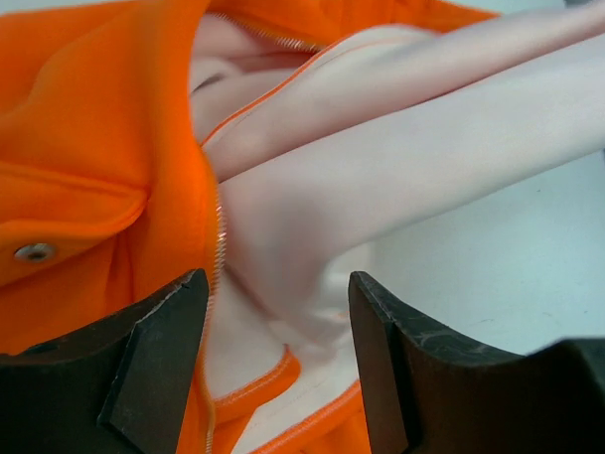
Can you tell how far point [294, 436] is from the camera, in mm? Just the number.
271
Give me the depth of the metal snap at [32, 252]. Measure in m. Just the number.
0.159
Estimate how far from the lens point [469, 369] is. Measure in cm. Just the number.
4.8
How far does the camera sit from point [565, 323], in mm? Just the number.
507
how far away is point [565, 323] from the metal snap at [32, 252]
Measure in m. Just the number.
0.583
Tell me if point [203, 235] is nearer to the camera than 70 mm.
No
